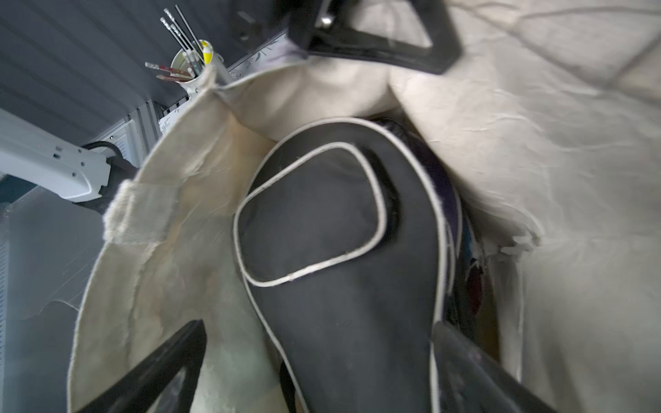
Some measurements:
Estimate the left/right move needed to align the gripper with the black paddle case located at (339, 232). Answer in cm.
Right by 1.2 cm.
Robot, how far forward along the approach axis is the black paddle case located at (339, 232) from your fingertips (cm)?
7.4 cm.
